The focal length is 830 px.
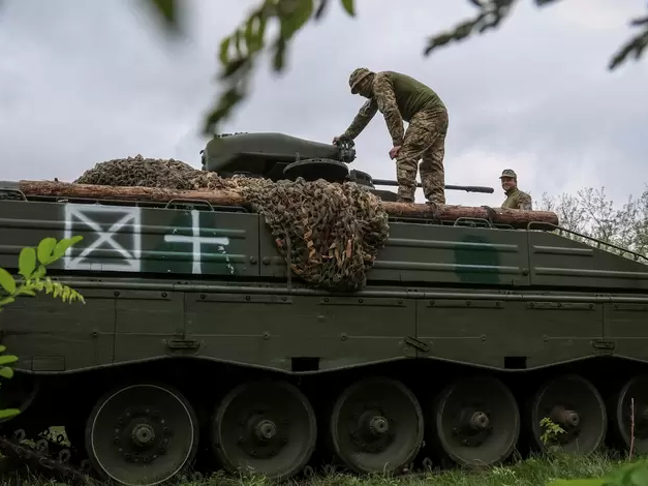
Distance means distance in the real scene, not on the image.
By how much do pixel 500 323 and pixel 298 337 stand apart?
1871mm

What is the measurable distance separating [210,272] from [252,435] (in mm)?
1313

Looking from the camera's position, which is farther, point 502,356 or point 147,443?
point 502,356

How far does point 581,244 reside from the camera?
306 inches

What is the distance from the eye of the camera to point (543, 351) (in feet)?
24.0

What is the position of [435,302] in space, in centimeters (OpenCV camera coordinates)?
(93, 49, 695)

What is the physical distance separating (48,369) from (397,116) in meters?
3.77

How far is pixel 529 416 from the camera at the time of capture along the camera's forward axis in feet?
24.9

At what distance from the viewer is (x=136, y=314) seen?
236 inches

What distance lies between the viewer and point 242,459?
253 inches

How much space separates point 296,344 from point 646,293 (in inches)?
146

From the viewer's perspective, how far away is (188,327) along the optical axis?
6118mm

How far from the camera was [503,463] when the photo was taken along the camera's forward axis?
7.28 meters

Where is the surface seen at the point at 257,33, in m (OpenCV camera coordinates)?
(-0.08, -0.24, 0.97)

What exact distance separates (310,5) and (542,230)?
743 cm

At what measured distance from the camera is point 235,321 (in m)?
6.28

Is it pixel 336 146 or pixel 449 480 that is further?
pixel 336 146

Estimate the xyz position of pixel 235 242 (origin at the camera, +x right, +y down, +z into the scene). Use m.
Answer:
(-0.69, 0.00, 6.47)

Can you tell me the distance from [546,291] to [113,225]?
387cm

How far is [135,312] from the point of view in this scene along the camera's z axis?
5983mm

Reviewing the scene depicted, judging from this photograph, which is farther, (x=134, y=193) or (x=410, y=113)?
(x=410, y=113)
